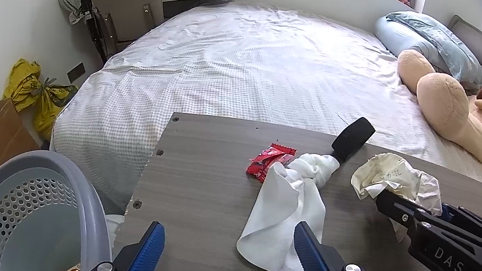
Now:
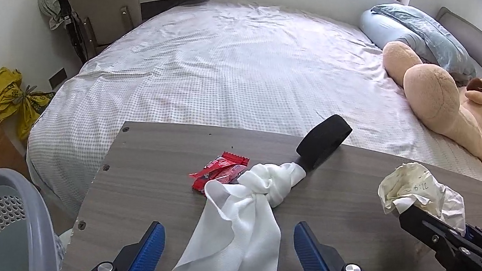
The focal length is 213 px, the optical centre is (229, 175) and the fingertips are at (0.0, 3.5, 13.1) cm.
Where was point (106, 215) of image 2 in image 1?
[164, 195]
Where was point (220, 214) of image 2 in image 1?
[279, 191]
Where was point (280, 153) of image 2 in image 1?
[317, 147]
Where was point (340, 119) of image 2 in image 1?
[366, 121]
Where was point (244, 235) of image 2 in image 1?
[297, 210]
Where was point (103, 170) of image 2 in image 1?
[157, 154]
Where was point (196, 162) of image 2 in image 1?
[247, 150]
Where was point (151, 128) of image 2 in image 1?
[200, 119]
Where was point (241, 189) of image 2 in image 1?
[293, 172]
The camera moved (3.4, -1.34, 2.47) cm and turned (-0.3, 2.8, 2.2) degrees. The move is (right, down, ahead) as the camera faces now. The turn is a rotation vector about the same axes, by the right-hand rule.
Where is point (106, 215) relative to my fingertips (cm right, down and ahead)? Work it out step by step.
In image 1: (164, 195)
Lens distortion: too large to triangulate
Depth by eye ~ 14.4 cm
Right of the camera ~ -9.6 cm
Down from the camera ~ 3.1 cm
Offset = (right, down, depth) - fingertips = (-9.6, 3.1, 14.4) - (0.0, 3.5, 13.1) = (-9.6, -0.4, 1.3) cm
Between the fingers? no
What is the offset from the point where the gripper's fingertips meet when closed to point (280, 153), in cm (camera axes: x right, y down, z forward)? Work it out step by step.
In image 1: (317, 147)
Lens distortion: too large to triangulate
Depth by eye ~ 18.3 cm
Right of the camera ~ 4.5 cm
Down from the camera ~ -2.0 cm
Offset = (right, down, depth) - fingertips = (4.5, -2.0, 18.3) - (0.0, 3.5, 13.1) = (4.5, -5.5, 5.2) cm
Between the fingers? no
